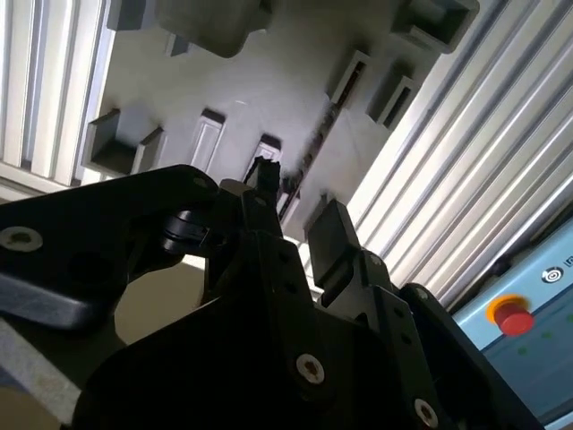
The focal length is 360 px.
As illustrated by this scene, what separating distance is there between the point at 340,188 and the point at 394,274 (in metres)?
0.11

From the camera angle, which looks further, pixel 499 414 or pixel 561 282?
pixel 561 282

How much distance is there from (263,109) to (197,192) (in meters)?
0.17

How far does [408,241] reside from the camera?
0.33m

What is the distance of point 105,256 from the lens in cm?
6.9

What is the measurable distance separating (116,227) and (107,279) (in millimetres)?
15

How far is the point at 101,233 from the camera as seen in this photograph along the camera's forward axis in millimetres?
74

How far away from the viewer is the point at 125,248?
76 mm

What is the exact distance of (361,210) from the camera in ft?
1.02

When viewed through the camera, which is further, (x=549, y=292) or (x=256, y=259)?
(x=549, y=292)

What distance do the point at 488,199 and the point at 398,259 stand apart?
0.09m

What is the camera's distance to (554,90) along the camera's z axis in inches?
10.27

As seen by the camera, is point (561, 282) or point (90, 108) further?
point (561, 282)

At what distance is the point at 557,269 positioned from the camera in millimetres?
301

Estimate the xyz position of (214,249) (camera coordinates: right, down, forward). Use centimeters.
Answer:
(-2.1, 1.1, 10.6)

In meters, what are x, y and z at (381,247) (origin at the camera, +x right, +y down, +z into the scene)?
(0.090, 0.031, 0.331)

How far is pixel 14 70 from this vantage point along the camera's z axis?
25.5cm
